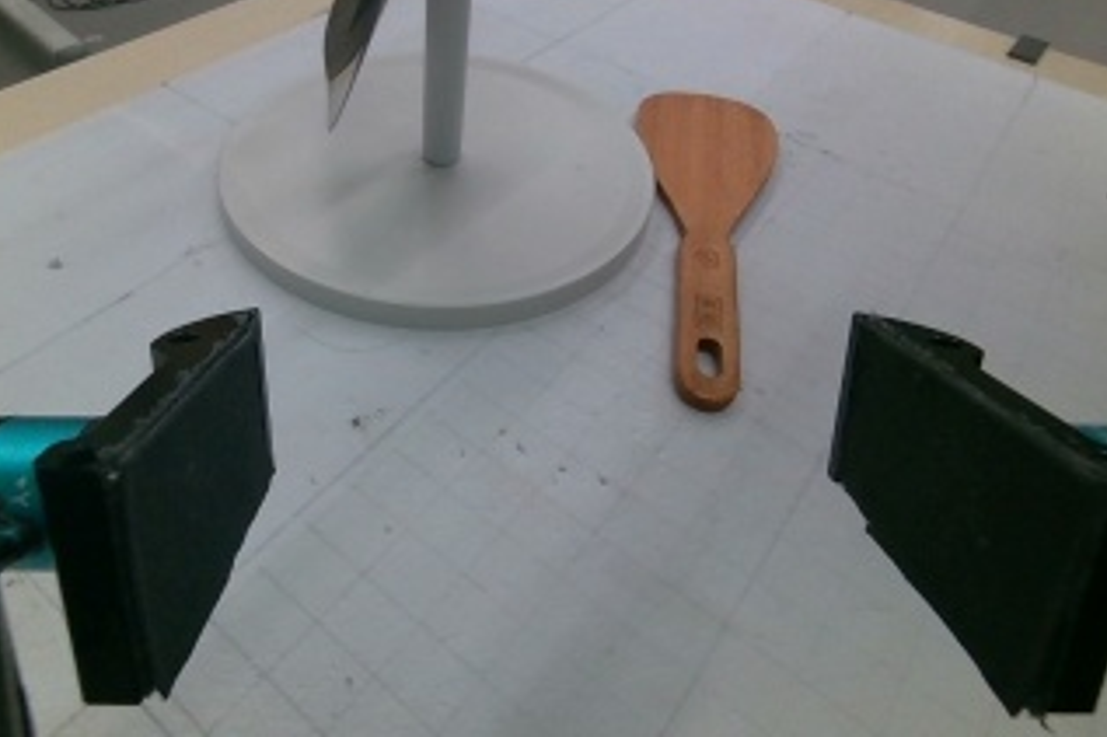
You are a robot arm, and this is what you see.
Q: I need the width of the spatula handle at (707, 333). (Unit: m)
A: That'd be about 0.024 m.
Q: Do you think the spatula handle at (707, 333) or the wooden spatula at (707, 134) is closer to the camera?
A: Closer: the spatula handle
